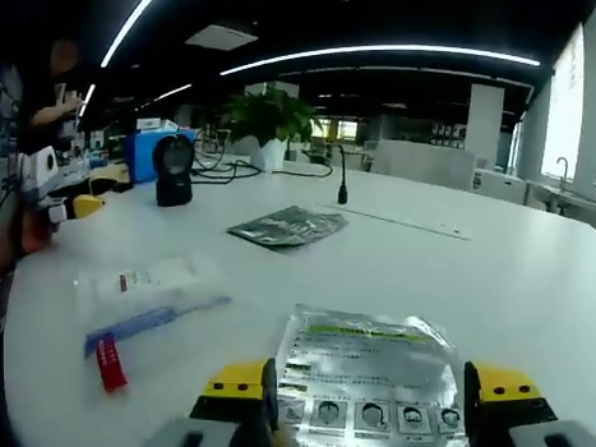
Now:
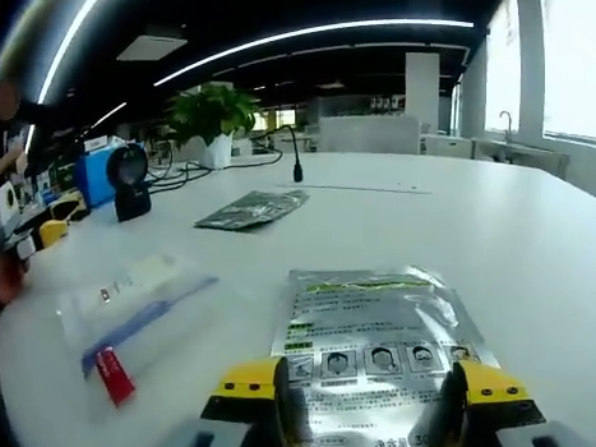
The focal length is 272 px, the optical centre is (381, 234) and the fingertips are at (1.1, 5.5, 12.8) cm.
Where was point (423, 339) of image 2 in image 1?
[415, 399]
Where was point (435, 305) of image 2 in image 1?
[434, 365]
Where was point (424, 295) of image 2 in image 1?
[424, 353]
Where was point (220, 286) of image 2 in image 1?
[231, 306]
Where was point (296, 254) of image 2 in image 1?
[317, 287]
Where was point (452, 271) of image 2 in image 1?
[466, 326]
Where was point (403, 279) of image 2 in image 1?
[408, 331]
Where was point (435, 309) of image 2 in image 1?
[433, 369]
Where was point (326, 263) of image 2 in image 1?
[337, 301]
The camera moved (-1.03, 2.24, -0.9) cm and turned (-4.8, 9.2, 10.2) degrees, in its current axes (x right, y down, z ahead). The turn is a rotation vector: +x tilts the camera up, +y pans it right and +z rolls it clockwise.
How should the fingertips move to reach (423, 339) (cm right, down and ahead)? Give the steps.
In image 1: (415, 399)
Lens distortion: too large to triangulate
Estimated depth ~ 13.4 cm
Right of the camera ~ 2.2 cm
Down from the camera ~ 5.5 cm
Offset = (right, down, depth) - fingertips = (2.2, 5.5, 13.4) - (1.1, 5.5, 12.8) = (1.1, 0.0, 0.6) cm
Between the fingers? maybe
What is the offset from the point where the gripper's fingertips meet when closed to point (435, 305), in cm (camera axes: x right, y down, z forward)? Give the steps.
In image 1: (434, 365)
Lens distortion: too large to triangulate
Estimated depth ~ 16.1 cm
Right of the camera ~ 3.3 cm
Down from the camera ~ 4.4 cm
Offset = (right, down, depth) - fingertips = (3.3, 4.4, 16.1) - (1.1, 5.5, 12.8) = (2.2, -1.1, 3.3) cm
Between the fingers? no
